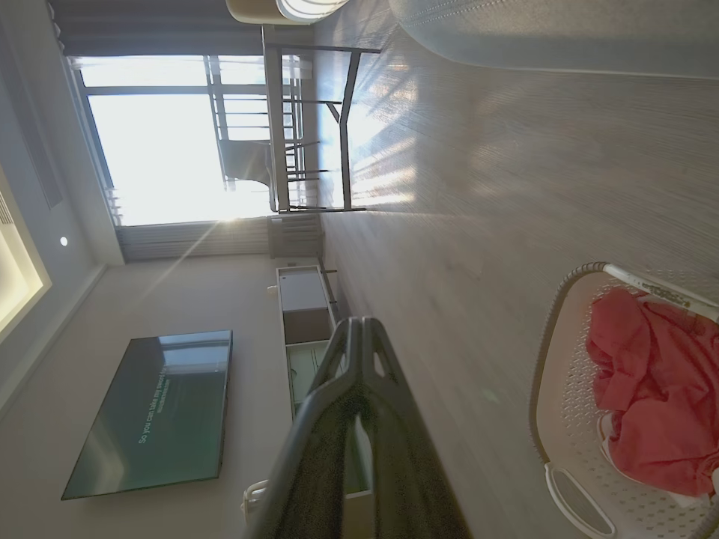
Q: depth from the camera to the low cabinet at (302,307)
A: About 2.55m.
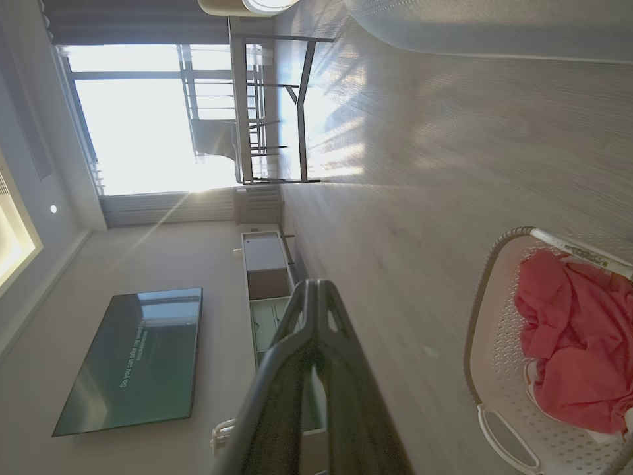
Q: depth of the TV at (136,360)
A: About 2.41m.
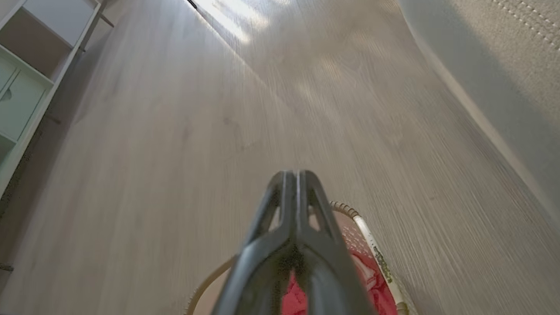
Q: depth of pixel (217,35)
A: About 1.45m.
